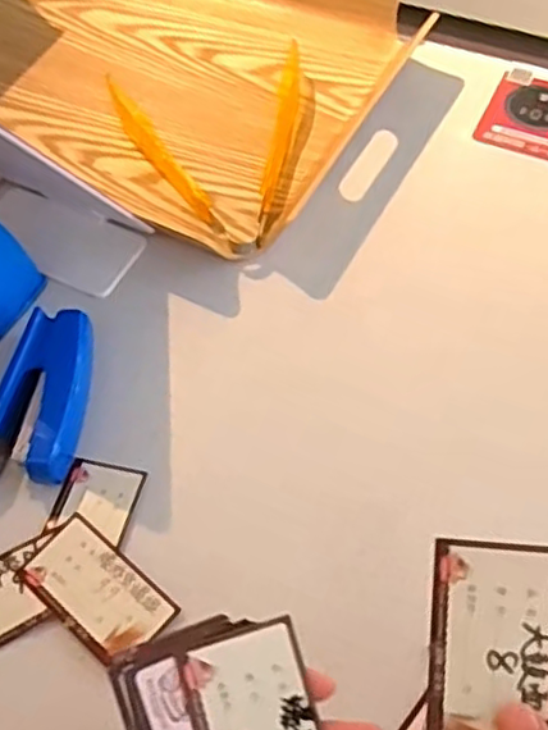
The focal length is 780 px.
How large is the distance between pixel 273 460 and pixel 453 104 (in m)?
0.349

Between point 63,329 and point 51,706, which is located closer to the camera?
point 51,706

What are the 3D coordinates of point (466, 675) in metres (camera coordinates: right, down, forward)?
(0.076, 0.123, 0.309)

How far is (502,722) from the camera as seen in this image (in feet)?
0.993

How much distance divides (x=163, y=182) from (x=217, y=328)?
141 millimetres

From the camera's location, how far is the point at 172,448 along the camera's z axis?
0.484 m

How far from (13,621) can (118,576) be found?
6.3 cm

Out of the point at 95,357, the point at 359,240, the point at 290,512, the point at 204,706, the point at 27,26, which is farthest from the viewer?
the point at 27,26

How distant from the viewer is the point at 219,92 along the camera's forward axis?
65.9 cm

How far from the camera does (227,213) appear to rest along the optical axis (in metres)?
0.579

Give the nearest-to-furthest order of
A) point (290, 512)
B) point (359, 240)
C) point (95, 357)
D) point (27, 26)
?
point (290, 512) < point (95, 357) < point (359, 240) < point (27, 26)

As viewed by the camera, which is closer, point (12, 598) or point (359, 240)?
point (12, 598)

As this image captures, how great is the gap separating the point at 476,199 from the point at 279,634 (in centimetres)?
39.5

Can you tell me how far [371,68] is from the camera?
68.0cm

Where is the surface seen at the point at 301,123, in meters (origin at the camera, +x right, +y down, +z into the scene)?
(0.022, -0.193, 0.632)

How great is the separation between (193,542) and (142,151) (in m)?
0.325

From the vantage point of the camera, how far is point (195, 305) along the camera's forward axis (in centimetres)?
54.6

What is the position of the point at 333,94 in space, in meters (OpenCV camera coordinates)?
(0.049, -0.224, 0.653)

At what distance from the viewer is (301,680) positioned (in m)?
0.312

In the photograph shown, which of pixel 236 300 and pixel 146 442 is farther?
pixel 236 300

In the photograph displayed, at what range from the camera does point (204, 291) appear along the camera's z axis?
553mm

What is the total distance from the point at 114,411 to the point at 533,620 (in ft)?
0.948

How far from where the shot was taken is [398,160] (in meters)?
0.615
